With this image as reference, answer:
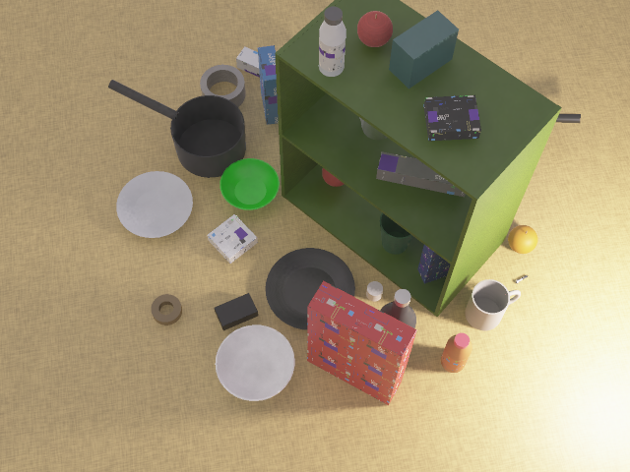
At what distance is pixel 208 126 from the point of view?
2215 mm

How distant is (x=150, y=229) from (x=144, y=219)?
0.106 feet

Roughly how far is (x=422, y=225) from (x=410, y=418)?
410 mm

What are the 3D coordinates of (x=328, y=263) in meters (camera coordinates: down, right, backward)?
(0.060, 0.030, -2.047)

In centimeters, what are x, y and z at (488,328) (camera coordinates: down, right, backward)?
(20.0, 37.4, -198.1)

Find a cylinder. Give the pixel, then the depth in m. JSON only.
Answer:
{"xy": [374, 291], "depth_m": 1.995}

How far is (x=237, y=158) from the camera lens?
7.028 feet

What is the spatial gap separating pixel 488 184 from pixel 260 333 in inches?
25.47

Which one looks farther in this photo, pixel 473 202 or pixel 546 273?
pixel 546 273

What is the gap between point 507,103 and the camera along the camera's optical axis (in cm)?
161.8

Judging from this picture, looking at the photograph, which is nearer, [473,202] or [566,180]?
[473,202]

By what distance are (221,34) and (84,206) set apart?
1.906 feet

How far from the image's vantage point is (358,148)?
1879 millimetres

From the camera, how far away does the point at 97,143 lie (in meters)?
2.20

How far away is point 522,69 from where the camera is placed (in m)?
2.31

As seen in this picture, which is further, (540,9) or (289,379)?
(540,9)

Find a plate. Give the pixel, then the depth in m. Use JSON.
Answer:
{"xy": [154, 205], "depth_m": 2.117}

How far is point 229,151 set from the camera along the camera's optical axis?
2085 mm

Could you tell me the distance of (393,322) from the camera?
5.475 ft
